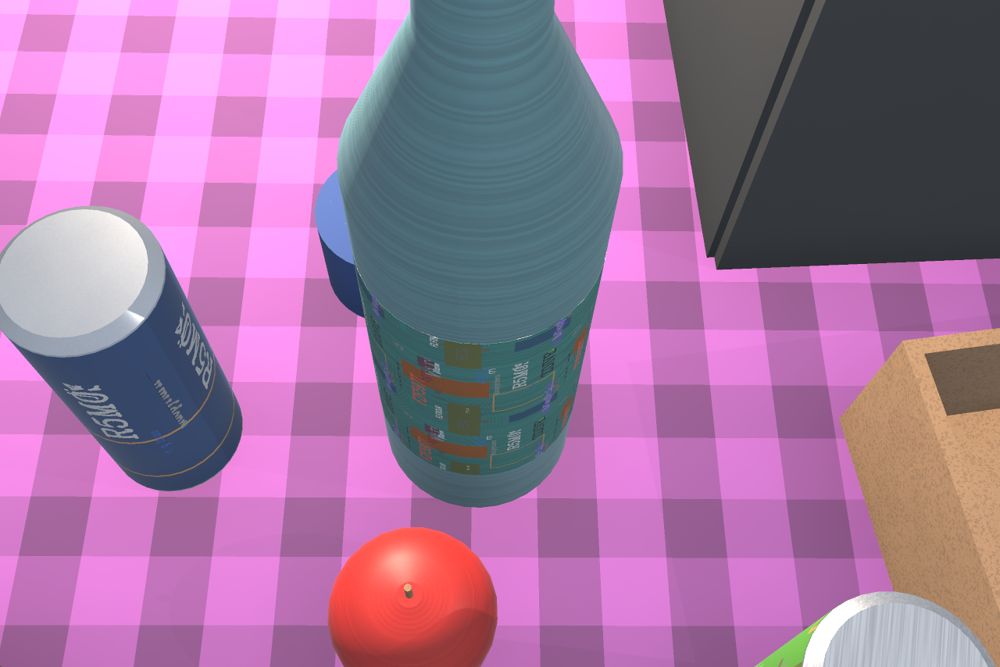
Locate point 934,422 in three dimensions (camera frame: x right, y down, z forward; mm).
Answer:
(152, 31, 373)

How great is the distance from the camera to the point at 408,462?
417 mm

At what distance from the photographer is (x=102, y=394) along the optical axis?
34.2 centimetres

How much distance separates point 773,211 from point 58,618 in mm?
326

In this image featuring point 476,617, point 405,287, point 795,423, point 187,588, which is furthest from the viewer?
point 795,423

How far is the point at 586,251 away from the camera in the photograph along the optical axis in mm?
278

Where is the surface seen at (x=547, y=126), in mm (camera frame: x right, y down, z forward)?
(11, -47, 245)

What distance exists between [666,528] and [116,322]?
229 millimetres

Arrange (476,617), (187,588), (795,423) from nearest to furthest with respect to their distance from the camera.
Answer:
(476,617), (187,588), (795,423)

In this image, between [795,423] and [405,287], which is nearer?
[405,287]

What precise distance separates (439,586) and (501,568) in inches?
2.47

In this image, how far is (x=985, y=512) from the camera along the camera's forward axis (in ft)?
1.423

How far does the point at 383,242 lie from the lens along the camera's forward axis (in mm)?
269

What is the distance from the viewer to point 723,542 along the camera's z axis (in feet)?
1.407

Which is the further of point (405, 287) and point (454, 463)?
point (454, 463)

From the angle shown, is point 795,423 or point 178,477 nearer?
point 178,477

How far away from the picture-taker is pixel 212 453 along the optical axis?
0.416 m

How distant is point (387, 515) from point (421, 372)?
0.406ft

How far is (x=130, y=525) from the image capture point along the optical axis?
0.426m

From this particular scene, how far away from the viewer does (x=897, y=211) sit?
450 millimetres

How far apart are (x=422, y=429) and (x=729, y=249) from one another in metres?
0.177

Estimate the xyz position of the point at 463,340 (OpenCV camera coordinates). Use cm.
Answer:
(-1.0, 0.2, 29.7)

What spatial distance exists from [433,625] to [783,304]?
8.72 inches
